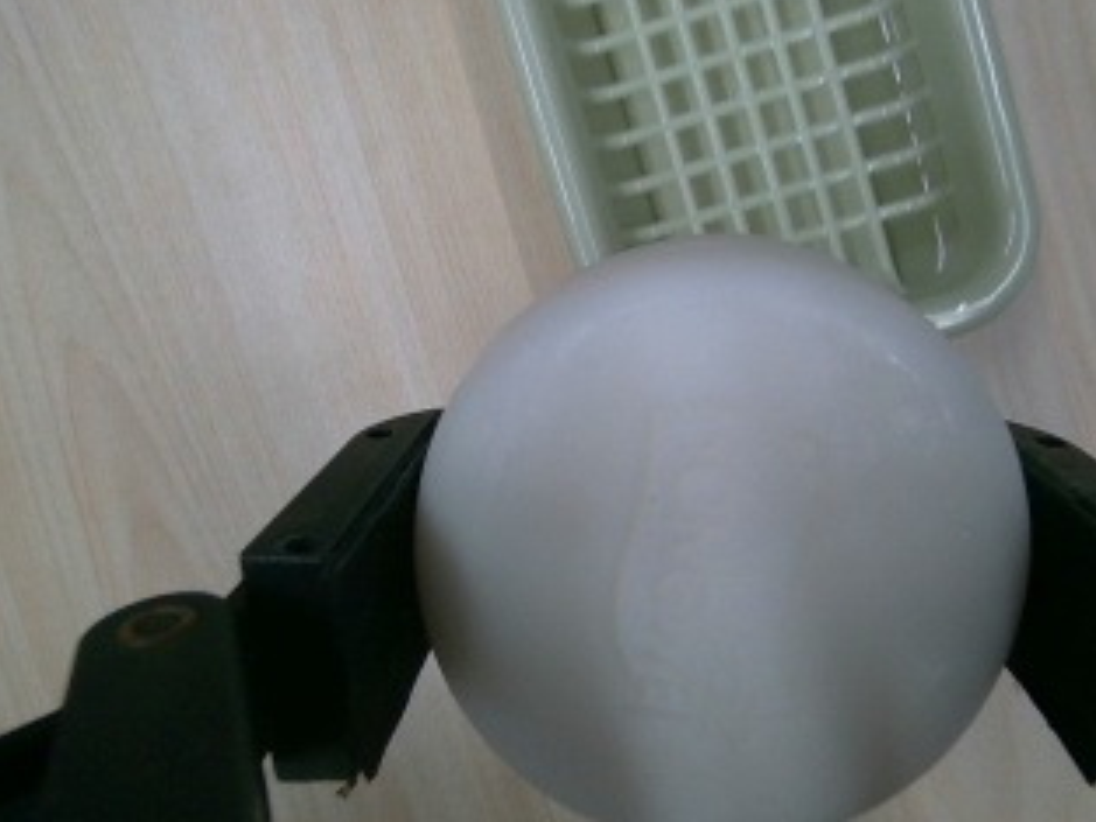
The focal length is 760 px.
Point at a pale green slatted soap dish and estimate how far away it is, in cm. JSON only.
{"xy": [768, 110], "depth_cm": 15.7}
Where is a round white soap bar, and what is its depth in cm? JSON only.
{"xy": [723, 526], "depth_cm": 6.9}
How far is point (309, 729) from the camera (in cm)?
6.9
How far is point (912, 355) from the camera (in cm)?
7.2
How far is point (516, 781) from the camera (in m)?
0.183
